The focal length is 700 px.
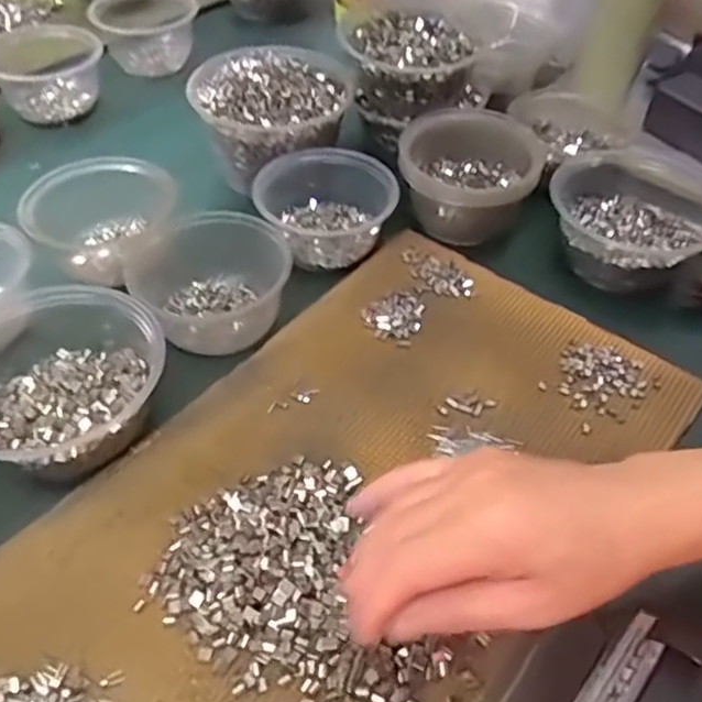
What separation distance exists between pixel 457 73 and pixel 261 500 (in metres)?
0.397

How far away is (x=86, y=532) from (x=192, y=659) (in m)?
0.104

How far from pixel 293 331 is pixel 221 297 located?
6.9cm

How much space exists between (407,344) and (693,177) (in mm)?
344

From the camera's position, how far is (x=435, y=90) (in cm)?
59.9

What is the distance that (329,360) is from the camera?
0.502 meters

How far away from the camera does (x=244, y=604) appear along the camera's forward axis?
0.374m

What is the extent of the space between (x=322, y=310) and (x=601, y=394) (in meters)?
0.211

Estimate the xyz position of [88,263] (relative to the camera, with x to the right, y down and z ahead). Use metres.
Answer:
(-0.212, -0.071, 0.569)

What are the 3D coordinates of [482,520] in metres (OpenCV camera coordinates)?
(0.053, 0.068, 0.281)

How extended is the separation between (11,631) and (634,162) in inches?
23.35

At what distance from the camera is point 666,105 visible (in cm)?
65.6

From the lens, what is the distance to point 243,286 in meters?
0.555

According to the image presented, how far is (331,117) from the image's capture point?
1.977 ft

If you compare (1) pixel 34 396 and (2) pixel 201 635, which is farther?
(1) pixel 34 396

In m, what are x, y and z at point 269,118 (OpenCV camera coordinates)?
(-0.069, -0.197, 0.592)

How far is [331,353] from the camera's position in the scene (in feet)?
1.663

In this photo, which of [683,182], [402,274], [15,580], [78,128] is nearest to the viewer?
[15,580]

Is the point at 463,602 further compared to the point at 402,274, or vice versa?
the point at 402,274

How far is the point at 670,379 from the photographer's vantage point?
0.483 m

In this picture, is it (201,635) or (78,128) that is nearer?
(201,635)

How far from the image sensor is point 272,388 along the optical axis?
48.3 centimetres

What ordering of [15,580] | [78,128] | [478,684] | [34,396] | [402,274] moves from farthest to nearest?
[78,128], [402,274], [34,396], [15,580], [478,684]
